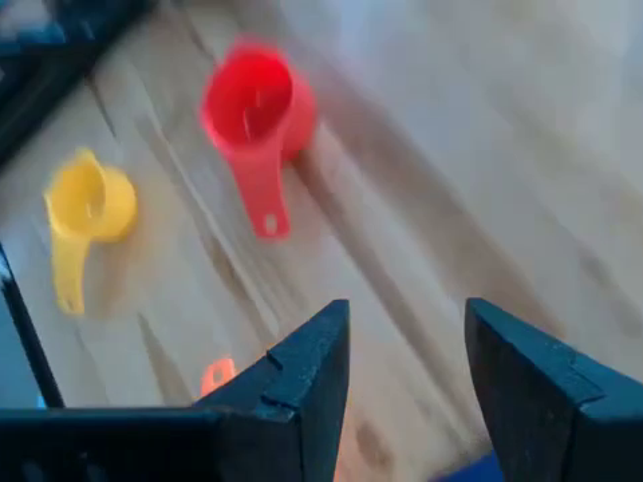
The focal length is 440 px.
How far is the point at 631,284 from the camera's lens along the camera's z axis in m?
0.24

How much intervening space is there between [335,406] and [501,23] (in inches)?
12.05

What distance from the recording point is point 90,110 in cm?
46.9

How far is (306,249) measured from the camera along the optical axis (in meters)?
0.34

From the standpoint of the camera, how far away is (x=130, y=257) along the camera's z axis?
1.389 feet

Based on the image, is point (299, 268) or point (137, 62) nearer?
point (299, 268)

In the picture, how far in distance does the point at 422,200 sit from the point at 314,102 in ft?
0.40

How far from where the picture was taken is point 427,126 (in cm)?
31.0

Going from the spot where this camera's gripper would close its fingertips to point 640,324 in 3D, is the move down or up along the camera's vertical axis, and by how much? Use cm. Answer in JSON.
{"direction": "down", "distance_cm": 3.1}

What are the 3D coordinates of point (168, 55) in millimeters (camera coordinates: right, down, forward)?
(-144, -176, 430)

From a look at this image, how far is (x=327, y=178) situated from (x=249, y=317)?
12.8 cm

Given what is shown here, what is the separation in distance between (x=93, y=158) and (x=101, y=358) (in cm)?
18.3

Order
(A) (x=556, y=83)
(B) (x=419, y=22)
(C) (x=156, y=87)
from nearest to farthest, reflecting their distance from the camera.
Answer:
(A) (x=556, y=83) < (B) (x=419, y=22) < (C) (x=156, y=87)

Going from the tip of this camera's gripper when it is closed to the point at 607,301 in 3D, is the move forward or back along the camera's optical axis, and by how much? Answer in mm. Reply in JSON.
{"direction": "forward", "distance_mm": 140}

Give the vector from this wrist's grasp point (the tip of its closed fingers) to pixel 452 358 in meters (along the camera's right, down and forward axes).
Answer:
(0.066, 0.060, 0.178)

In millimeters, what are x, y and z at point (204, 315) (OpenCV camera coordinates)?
(-97, 63, 380)

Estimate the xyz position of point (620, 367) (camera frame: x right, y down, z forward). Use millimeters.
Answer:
(180, 76, 241)

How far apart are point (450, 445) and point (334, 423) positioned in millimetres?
237

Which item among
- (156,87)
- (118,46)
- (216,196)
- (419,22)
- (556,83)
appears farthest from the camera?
(118,46)

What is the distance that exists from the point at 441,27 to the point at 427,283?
0.19m

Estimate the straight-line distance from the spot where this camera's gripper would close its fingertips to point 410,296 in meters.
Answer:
0.20

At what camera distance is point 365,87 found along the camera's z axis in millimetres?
335

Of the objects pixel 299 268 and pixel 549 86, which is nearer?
pixel 549 86

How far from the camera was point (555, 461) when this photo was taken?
0.06 m

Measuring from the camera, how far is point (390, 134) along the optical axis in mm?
322

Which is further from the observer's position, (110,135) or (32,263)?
(32,263)

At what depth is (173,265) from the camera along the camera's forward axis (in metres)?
0.40
